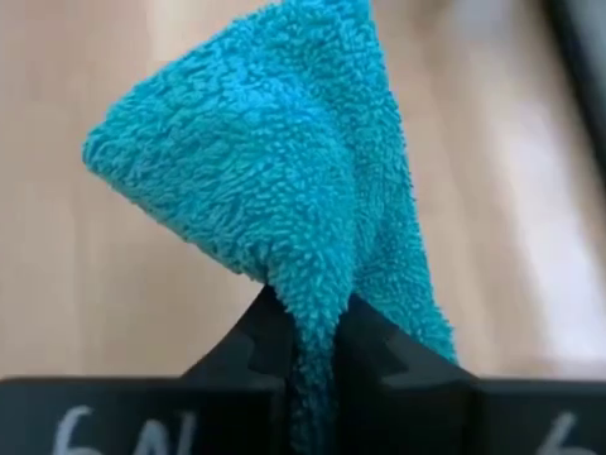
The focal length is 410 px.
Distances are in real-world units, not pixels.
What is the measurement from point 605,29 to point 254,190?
0.436 m

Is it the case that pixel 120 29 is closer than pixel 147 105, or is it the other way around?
pixel 147 105

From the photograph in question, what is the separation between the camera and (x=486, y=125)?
31.7cm

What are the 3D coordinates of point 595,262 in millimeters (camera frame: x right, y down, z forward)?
(217, 26, 323)

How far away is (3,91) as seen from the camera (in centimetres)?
18.7

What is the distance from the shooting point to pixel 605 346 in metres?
0.304

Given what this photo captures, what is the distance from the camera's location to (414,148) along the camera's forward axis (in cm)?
28.3

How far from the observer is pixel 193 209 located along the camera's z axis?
3.64 inches

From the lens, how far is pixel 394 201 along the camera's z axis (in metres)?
0.110

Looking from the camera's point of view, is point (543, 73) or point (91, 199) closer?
point (91, 199)

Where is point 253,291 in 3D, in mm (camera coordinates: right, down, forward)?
(-26, 33, 212)

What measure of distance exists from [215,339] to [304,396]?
12.7cm

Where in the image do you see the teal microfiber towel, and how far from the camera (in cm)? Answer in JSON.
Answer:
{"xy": [293, 177], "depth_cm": 9.1}

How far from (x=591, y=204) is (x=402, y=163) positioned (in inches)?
12.01

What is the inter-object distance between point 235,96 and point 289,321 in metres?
0.052

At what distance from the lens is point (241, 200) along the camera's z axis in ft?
0.294

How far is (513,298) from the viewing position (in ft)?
0.925

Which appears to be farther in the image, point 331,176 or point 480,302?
point 480,302
